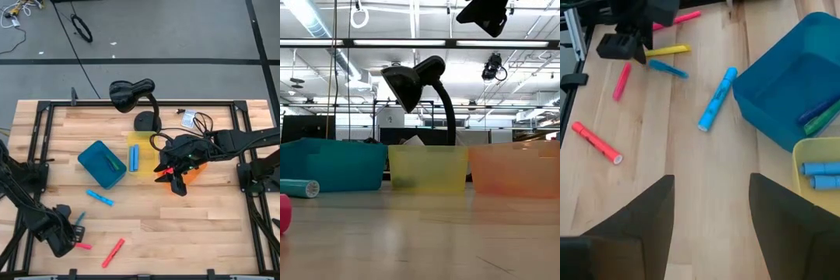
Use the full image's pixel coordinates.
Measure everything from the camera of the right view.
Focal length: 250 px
On the wrist cam picture, the blue bin at x=816, y=77 is away from where the fingers aim, vertically, by 11 millimeters up.
With respect to the fingers, the blue bin at x=816, y=77 is located on the right.
The left/right gap between the gripper fingers and the light-blue marker at x=717, y=98 measures 33 millimeters to the right.
Depth-wise, along the approach, the blue bin at x=816, y=77 lies in front of the fingers by 310 millimeters.
